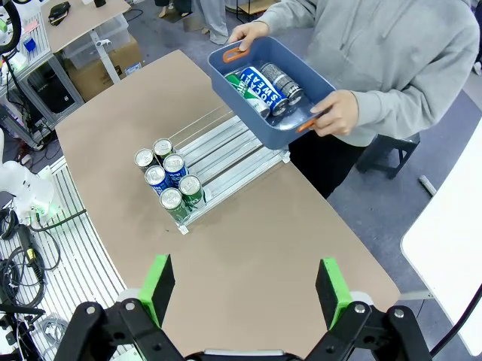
Question: Suppose the robot wants the cardboard box at 91,79 to leave its view as fast as possible. Should it rotate the camera right or left?
Answer: right

Question: If you nudge a selection box from the green can at 171,199 to the blue can at 251,77 on this image using arrow keys, do you press left or right?
Answer: right

Question: After a horizontal flip of the image, would the blue can at 251,77 sit on the right side of the green can at 171,199?
Answer: no

Question: Does the part of the cardboard box at 91,79 fall inside the left half of the frame?
Answer: yes

